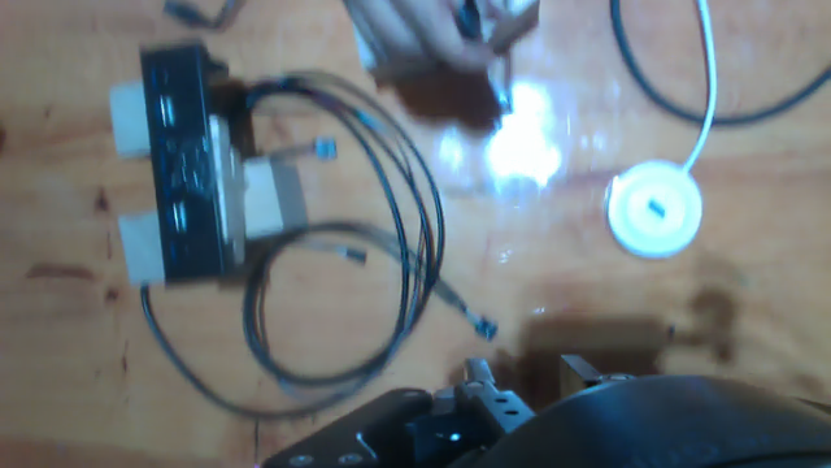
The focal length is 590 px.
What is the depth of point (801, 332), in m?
0.403
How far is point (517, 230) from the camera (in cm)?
43.1
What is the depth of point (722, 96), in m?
0.404
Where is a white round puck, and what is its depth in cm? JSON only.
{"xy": [653, 200], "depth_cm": 39.5}
